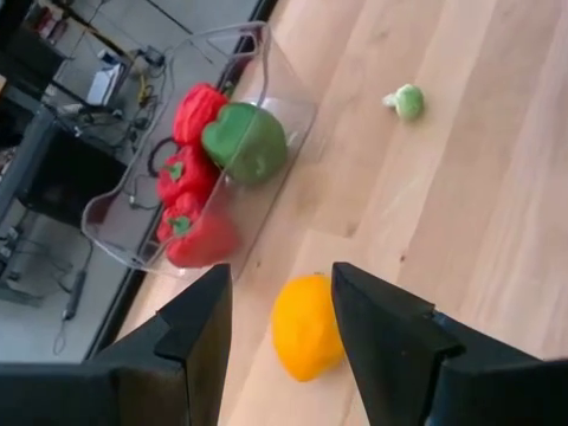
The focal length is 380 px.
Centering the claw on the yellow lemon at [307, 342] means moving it 1.3 inches right and 4.6 inches down.
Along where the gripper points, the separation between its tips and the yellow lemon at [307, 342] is 4.8 inches.
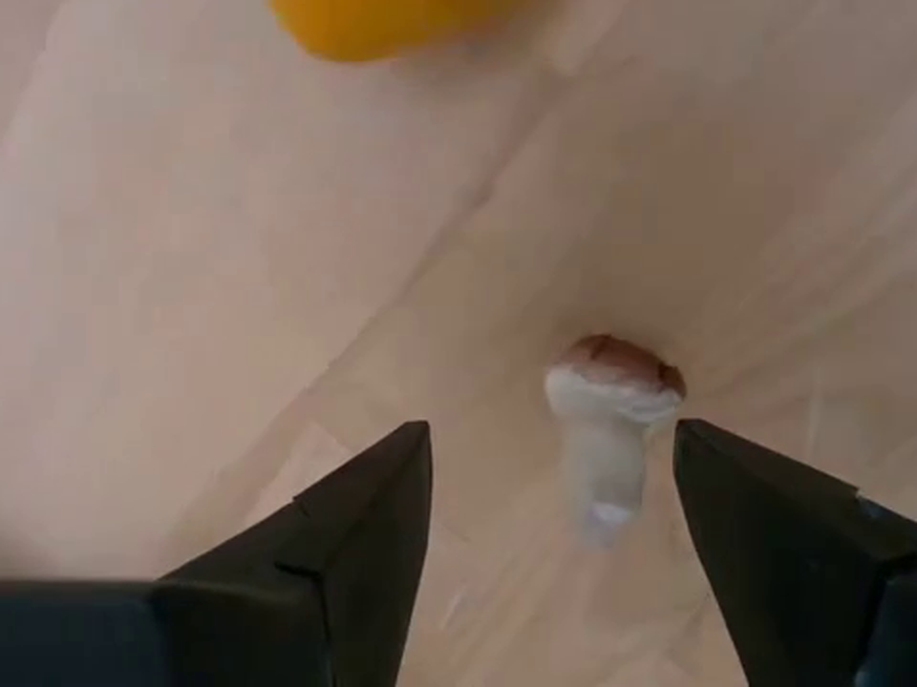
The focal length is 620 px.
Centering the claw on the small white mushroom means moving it 0.4 inches right and 0.5 inches up.
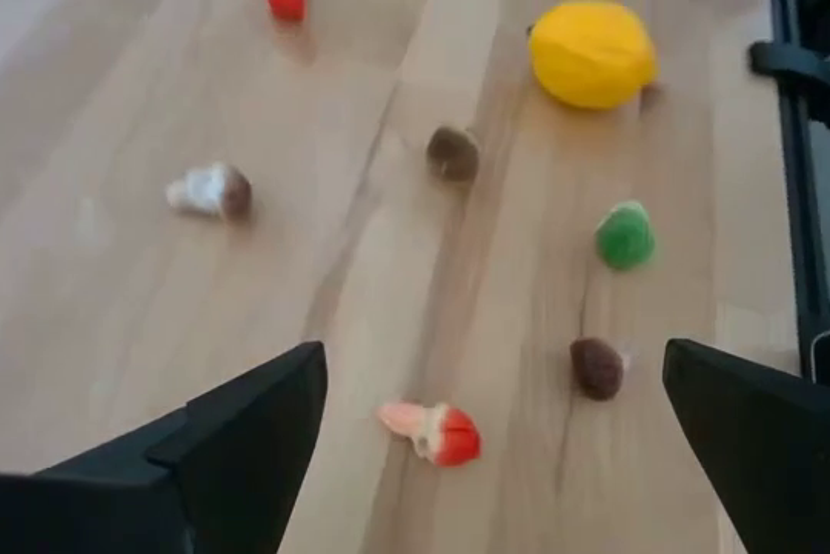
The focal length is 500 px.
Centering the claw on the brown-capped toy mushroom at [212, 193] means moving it 4.4 inches left and 0.7 inches up.
